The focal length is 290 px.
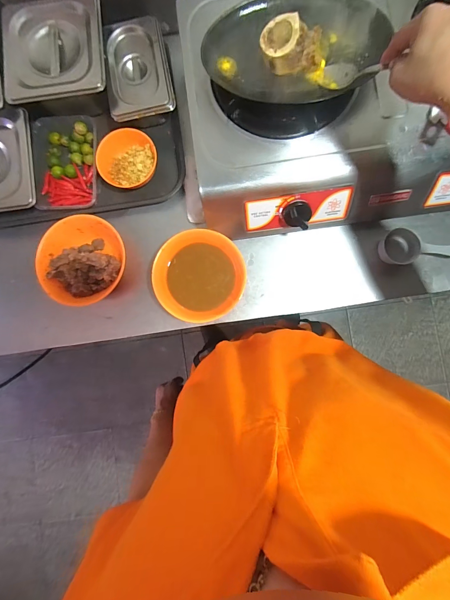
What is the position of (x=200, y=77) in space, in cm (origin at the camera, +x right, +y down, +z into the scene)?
(-3.7, -34.7, 43.3)

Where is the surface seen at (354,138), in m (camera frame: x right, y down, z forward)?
(0.192, -0.241, 0.412)

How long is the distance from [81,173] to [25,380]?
137.6cm

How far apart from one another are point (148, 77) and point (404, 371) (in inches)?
59.86

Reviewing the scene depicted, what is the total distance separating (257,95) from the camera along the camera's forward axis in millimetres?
397

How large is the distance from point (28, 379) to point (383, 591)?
175.5 cm

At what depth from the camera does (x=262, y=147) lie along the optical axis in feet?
1.375

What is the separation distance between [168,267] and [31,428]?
158.5cm

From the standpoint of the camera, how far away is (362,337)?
4.574 ft

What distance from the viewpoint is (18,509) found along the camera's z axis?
5.204ft

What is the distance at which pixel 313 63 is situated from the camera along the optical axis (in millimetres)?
377

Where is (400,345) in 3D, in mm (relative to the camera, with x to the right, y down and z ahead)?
(857, 217, 1383)

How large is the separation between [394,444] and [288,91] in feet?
1.407

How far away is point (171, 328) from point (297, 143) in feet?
1.269

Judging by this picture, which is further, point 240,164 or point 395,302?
point 395,302

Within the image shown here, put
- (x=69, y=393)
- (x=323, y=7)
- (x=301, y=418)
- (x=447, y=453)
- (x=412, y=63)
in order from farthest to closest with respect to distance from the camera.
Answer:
(x=69, y=393), (x=323, y=7), (x=412, y=63), (x=301, y=418), (x=447, y=453)

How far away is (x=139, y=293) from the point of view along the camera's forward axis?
570 millimetres

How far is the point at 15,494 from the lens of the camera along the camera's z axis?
5.205 ft

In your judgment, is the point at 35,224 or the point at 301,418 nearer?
the point at 301,418

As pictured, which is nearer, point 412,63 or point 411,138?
point 412,63

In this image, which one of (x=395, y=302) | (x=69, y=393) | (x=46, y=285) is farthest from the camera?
(x=69, y=393)

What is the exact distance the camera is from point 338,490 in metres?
0.177

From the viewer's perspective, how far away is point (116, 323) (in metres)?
0.556
